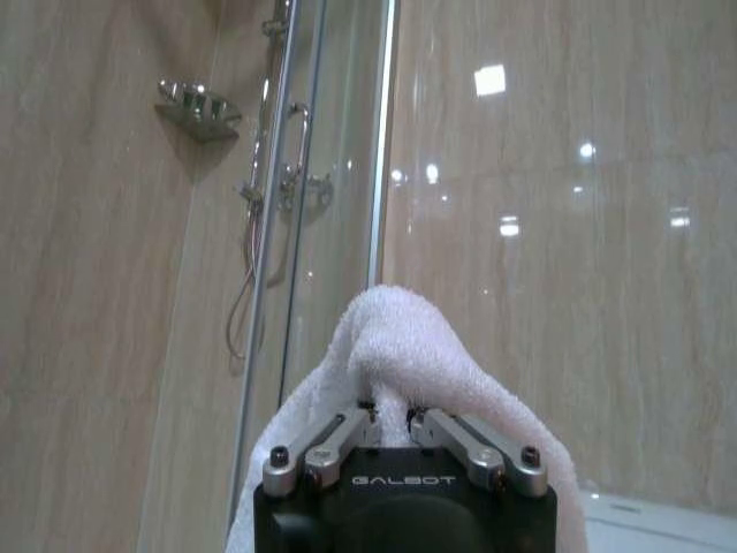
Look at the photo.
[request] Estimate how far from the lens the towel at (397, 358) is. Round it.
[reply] approx. 18 cm
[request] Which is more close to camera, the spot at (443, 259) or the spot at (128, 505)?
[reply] the spot at (443, 259)
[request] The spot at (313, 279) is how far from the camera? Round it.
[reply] approx. 126 cm
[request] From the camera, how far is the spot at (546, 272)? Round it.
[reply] approx. 98 cm
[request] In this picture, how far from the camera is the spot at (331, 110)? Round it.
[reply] approx. 127 cm
